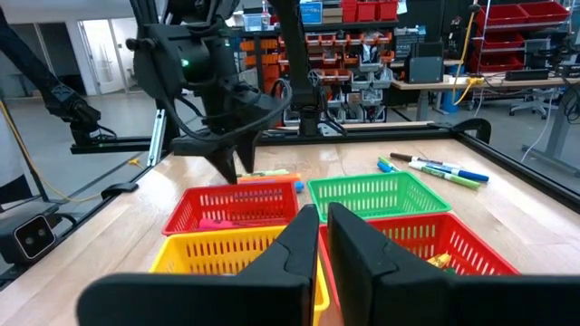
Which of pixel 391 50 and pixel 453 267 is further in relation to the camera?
pixel 391 50

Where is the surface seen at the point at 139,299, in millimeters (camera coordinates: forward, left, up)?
(37, 19, -17)

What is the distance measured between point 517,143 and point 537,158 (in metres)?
0.310

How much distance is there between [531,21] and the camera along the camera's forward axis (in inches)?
121.51

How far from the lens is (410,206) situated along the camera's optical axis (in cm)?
41.5

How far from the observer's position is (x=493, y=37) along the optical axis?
10.558 feet

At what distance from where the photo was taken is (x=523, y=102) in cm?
367.0

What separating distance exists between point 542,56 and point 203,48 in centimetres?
350.0

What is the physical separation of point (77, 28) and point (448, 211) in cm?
563.2

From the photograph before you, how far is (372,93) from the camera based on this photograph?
2109mm

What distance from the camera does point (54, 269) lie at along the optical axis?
0.358 meters

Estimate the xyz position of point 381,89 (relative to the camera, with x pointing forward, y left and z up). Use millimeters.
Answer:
(2123, -662, 549)

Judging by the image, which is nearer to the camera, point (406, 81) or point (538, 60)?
point (406, 81)

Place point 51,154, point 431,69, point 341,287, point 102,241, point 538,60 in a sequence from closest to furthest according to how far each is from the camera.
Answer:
point 341,287 < point 102,241 < point 431,69 < point 538,60 < point 51,154

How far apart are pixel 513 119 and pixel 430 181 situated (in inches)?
151.55

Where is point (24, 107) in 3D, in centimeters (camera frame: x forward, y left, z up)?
(468.6, 423.2, 93.3)

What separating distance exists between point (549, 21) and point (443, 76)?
6.807 ft

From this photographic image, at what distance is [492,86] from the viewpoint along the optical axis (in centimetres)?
196.9

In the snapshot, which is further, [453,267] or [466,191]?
[466,191]

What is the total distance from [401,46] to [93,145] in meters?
2.112

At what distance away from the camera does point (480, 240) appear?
28.1cm

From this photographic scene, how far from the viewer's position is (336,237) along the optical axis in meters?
0.089

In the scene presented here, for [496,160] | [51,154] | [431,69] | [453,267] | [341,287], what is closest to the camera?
[341,287]
